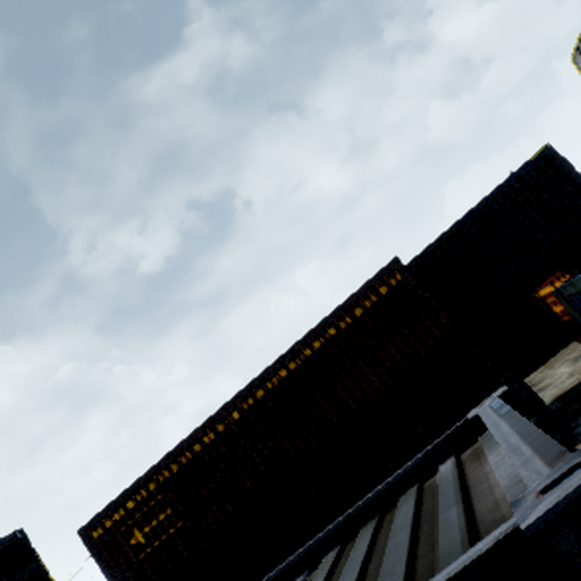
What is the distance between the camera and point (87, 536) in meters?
18.3

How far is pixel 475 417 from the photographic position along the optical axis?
3672 millimetres

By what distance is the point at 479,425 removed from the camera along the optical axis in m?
3.67

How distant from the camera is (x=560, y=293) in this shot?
9932mm

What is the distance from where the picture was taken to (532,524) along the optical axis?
4.57 feet

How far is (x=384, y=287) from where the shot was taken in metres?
17.1

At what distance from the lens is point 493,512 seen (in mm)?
2214

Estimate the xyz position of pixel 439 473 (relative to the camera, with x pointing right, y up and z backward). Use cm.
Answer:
(82, -101, -355)

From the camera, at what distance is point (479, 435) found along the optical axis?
3.66m

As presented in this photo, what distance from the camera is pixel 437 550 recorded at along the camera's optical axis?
7.53 ft

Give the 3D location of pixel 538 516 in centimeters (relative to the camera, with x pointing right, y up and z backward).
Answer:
(53, -49, -139)
